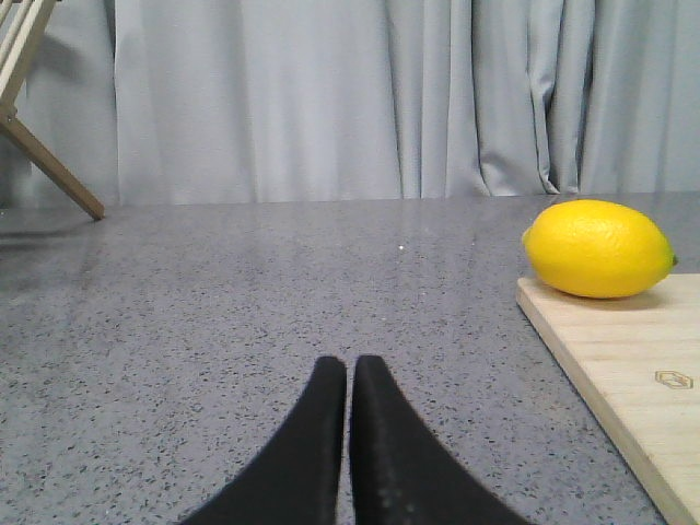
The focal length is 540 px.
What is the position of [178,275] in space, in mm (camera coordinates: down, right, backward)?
(31, -152, -477)

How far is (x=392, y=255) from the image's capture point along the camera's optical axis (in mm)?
508

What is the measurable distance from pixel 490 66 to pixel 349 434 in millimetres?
636

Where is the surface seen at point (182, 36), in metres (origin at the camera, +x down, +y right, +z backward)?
(-0.245, -0.203, -0.654)

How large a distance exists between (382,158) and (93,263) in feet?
1.200

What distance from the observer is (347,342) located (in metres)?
0.352

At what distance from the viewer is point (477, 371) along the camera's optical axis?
1.034 ft

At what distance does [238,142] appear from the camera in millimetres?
702

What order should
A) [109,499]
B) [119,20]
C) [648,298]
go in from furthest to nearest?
[119,20]
[648,298]
[109,499]

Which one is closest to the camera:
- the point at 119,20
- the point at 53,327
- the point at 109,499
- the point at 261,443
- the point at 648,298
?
the point at 109,499

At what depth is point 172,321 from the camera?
15.37 inches

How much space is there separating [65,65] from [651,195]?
747 millimetres

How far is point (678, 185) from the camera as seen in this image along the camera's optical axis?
0.734 meters

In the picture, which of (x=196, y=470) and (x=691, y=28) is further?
(x=691, y=28)

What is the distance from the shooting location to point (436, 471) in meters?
0.070

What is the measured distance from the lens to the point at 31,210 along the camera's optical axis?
0.707 metres

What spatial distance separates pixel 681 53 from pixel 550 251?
1.702ft

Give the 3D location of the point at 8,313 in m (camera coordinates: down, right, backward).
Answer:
(0.055, -0.258, -0.411)

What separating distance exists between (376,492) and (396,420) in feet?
0.040

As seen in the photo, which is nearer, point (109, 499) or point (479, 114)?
point (109, 499)

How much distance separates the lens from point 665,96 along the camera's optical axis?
2.313 feet

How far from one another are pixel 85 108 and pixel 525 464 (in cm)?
65.4

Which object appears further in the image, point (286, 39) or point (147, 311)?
point (286, 39)
